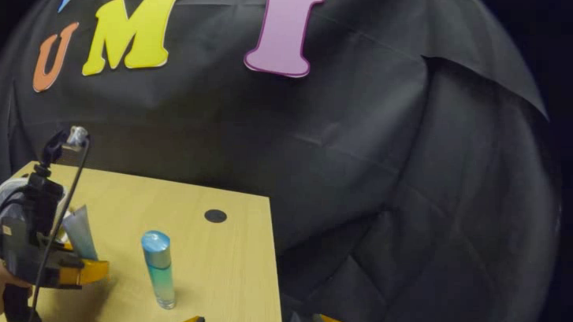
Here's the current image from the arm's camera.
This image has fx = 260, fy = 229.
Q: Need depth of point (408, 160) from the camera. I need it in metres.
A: 0.779
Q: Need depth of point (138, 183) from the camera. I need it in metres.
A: 0.671
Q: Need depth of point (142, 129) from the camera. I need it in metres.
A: 0.678
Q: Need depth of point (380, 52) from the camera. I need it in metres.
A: 0.669
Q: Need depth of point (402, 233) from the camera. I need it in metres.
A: 0.730
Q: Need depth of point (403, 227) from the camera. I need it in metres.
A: 0.732
